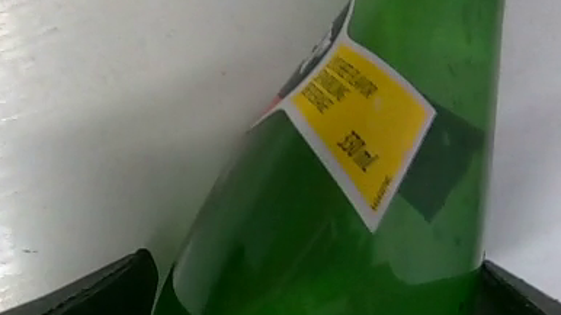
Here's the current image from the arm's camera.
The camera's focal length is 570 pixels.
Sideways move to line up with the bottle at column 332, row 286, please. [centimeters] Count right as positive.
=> 0.7
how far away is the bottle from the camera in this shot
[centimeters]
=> 10.3
